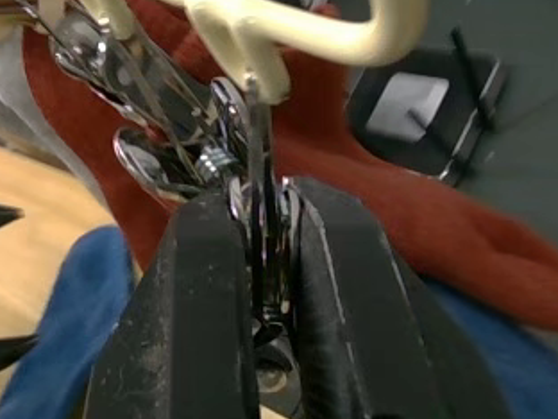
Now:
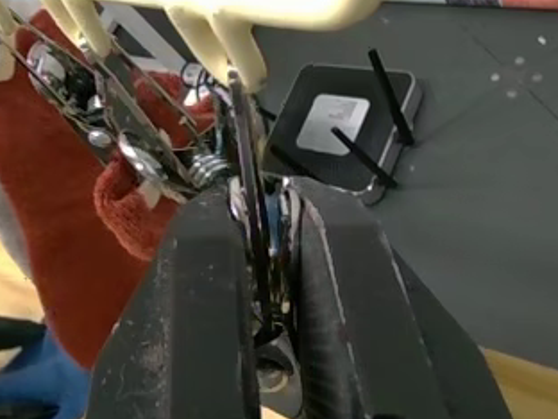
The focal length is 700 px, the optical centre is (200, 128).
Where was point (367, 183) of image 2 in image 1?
[442, 168]
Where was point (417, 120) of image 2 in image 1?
[499, 105]
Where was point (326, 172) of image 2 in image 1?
[399, 155]
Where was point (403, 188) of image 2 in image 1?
[479, 176]
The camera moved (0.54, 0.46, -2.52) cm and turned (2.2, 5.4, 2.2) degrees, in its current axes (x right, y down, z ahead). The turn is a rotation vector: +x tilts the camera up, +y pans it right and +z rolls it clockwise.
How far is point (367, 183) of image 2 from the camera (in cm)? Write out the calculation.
Match in image 1: (442, 168)
Lens distortion: small
With the camera's turn undone = (442, 168) rotated by (-2.2, -5.4, -2.2) degrees = (373, 186)
Shift in x = 373 - 367 = 6 px, too small to triangulate
Estimated depth ~ 119.2 cm
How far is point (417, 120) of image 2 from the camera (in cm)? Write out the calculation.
Match in image 1: (499, 105)
Lens distortion: small
With the camera's turn undone = (499, 105) rotated by (-2.2, -5.4, -2.2) degrees = (423, 122)
Shift in x = 423 - 417 = 6 px, too small to triangulate
Estimated depth ~ 125.9 cm
